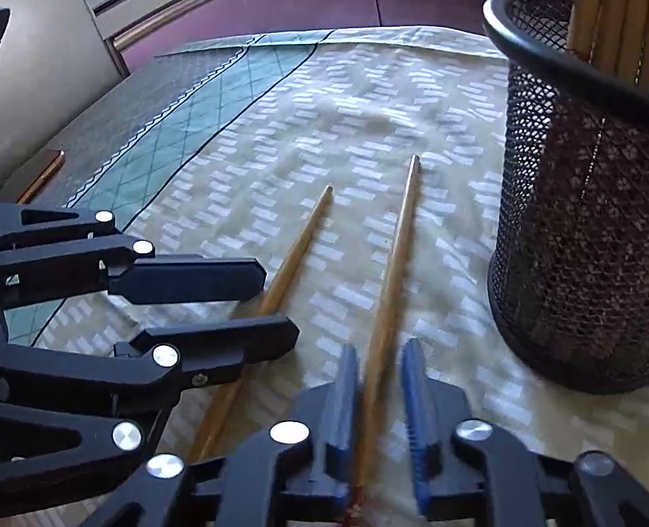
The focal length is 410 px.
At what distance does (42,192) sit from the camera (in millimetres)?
294

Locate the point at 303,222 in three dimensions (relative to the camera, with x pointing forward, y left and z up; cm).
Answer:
(17.9, 1.0, 1.8)

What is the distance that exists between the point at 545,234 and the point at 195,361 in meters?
0.10

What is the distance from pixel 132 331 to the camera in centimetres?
16.6

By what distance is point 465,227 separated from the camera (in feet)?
0.50

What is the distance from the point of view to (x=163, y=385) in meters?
0.10

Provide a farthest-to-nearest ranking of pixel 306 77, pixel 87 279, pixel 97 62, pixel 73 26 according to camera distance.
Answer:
pixel 97 62, pixel 73 26, pixel 306 77, pixel 87 279

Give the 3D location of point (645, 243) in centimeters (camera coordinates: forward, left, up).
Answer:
(5.7, -5.8, 0.3)

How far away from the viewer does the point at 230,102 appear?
279 mm

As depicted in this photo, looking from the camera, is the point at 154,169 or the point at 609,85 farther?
the point at 154,169

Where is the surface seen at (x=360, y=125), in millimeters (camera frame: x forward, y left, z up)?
(215, -19, 77)

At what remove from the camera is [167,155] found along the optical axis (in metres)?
0.26

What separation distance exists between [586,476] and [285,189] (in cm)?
17.4

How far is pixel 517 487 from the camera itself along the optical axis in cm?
5.8

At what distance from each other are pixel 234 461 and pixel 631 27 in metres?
0.14

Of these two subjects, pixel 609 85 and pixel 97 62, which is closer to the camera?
pixel 609 85

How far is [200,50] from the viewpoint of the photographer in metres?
0.39

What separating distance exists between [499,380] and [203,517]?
0.09 m

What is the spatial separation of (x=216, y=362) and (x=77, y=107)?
0.49 meters

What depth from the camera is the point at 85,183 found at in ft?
0.90

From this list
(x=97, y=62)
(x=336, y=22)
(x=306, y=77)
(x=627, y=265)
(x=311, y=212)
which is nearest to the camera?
(x=627, y=265)

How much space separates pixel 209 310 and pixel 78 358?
0.246ft

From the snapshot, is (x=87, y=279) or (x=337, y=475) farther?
(x=87, y=279)
